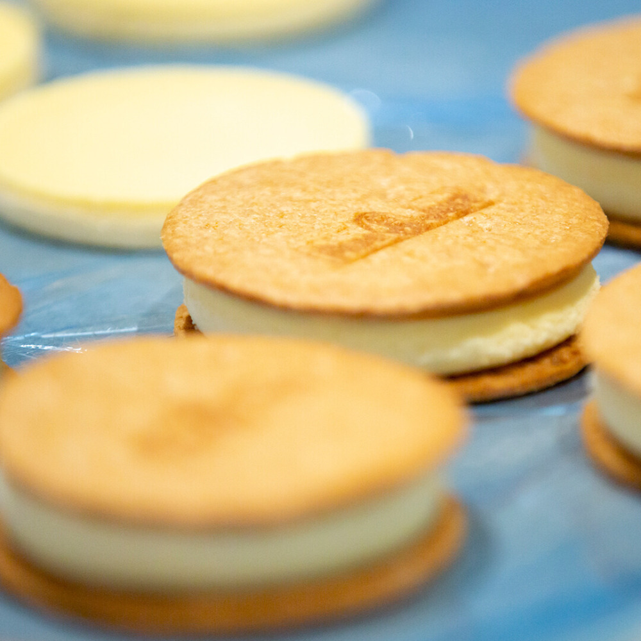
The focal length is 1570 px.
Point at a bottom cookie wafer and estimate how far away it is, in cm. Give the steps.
Pixel: (522, 374)
Endpoints: (459, 392), (582, 356)
Size in pixels = √((582 - 459)² + (392 - 356)²) = 128 px
Actual size ≈ 2.3 cm
Distance from the camera = focal length · actual size / size in pixels = 1570 · 2.3 / 128 = 28.2 cm
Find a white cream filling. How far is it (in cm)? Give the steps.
Pixel: (415, 332)
Endpoints: (193, 320), (575, 329)
Size in pixels = √((575 - 193)² + (329 - 320)²) = 382 px
Actual size ≈ 6.8 cm
Distance from the camera = focal length · actual size / size in pixels = 1570 · 6.8 / 382 = 27.9 cm
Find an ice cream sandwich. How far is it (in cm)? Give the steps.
Pixel: (396, 261)
Endpoints: (162, 236), (595, 284)
Size in pixels = √((595 - 162)² + (284 - 236)²) = 436 px
Actual size ≈ 7.9 cm
Distance from the camera = focal length · actual size / size in pixels = 1570 · 7.9 / 436 = 28.4 cm
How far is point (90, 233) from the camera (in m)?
0.349
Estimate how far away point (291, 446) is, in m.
0.228
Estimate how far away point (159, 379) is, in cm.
24.2
